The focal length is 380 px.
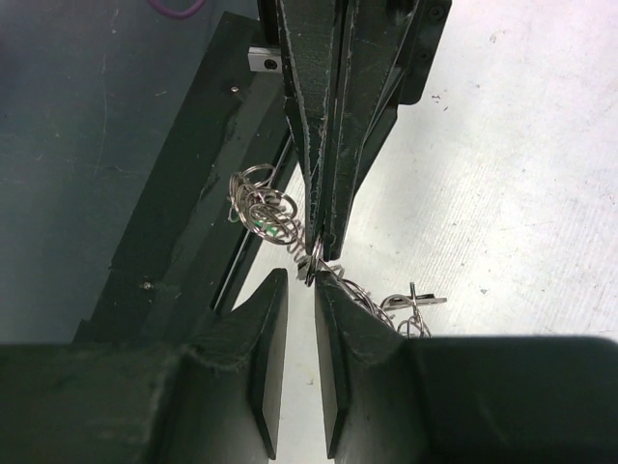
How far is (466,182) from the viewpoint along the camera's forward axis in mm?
376

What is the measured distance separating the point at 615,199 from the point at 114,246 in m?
0.522

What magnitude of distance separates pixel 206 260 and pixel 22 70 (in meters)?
0.373

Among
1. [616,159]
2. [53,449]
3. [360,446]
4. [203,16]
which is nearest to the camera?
[53,449]

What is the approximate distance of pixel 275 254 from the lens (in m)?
0.406

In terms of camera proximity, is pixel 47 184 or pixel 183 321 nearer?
pixel 183 321

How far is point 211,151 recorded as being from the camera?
433 millimetres

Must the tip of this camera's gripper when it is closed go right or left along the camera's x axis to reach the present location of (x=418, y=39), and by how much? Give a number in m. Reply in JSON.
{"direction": "right", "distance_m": 0.046}

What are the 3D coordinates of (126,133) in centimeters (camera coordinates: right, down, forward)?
(-21.8, -11.7, 45.8)

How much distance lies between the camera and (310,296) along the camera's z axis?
0.392m

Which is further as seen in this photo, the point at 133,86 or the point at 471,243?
the point at 133,86

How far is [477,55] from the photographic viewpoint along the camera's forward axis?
0.389m

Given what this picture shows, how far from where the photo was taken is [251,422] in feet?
0.195

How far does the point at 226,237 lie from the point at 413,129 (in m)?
0.230

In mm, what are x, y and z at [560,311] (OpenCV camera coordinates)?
(233, 74, 345)

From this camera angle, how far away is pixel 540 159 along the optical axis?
36.4cm

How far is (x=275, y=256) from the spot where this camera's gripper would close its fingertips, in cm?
25.8

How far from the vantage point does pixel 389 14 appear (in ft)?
0.361

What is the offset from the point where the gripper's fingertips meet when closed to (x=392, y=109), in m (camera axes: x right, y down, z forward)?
(0.040, -0.072, 0.017)

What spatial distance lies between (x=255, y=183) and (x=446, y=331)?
9.80 inches

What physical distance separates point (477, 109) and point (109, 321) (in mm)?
460

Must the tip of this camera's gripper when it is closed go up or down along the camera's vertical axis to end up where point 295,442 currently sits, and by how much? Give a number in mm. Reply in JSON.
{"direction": "down", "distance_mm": 192}

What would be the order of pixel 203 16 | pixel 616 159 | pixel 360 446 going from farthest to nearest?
pixel 203 16
pixel 616 159
pixel 360 446

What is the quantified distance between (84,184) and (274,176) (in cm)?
24.0

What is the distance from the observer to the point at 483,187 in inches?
14.64

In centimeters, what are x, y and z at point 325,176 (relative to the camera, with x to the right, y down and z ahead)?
(0.6, -1.8, 12.6)

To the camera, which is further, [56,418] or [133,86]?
[133,86]
